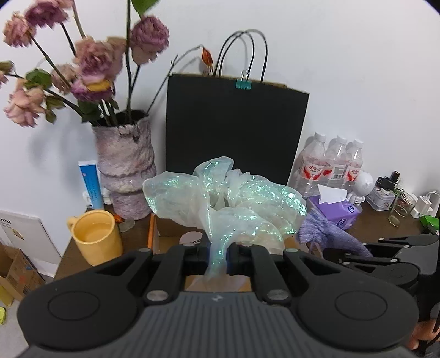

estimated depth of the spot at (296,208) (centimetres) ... 16
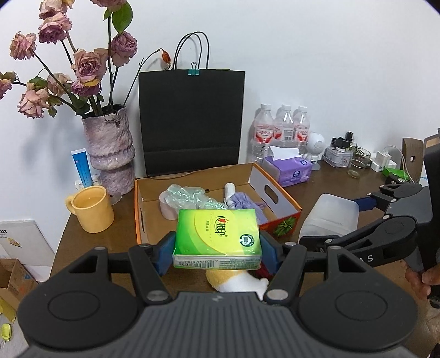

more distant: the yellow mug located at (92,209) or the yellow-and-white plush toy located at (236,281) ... yellow mug
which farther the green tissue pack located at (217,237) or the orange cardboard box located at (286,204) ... orange cardboard box
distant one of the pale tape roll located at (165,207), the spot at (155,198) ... spot at (155,198)
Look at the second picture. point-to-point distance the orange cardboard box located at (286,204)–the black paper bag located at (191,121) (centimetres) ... 30
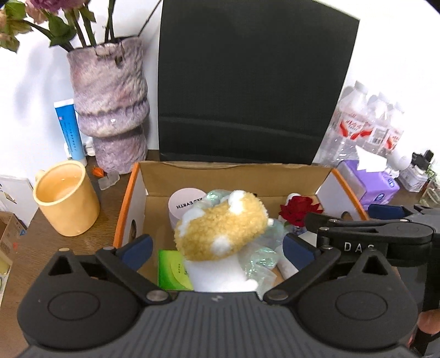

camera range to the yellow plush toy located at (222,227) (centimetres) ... 19
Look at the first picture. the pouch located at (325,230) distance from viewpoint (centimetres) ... 23
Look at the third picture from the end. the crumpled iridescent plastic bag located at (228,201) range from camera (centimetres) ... 15
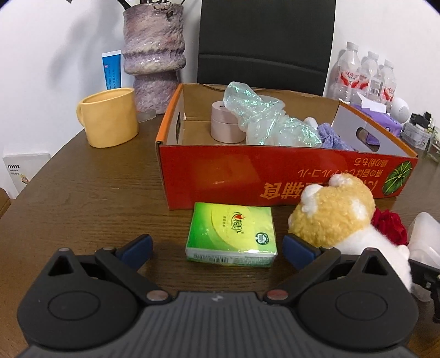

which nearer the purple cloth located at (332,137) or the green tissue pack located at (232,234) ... green tissue pack
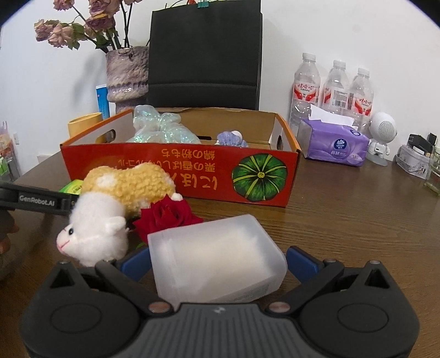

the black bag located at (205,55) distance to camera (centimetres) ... 35
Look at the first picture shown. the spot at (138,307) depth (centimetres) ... 5
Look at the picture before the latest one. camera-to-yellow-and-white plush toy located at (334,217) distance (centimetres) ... 12
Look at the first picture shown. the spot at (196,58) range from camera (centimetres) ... 38
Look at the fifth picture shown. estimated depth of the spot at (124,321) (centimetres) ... 5
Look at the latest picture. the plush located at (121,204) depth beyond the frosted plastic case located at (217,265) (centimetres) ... 6
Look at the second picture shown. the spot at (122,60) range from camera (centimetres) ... 33
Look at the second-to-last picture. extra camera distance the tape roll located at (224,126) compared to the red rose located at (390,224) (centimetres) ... 14
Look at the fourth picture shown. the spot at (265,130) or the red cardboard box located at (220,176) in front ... red cardboard box located at (220,176)
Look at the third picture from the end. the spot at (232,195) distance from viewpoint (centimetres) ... 21
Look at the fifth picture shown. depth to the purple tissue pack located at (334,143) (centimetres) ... 34
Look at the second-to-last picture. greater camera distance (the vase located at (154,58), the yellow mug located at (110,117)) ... vase
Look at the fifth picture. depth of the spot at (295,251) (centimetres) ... 12
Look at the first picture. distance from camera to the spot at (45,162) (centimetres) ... 47
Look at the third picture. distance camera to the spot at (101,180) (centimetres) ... 33
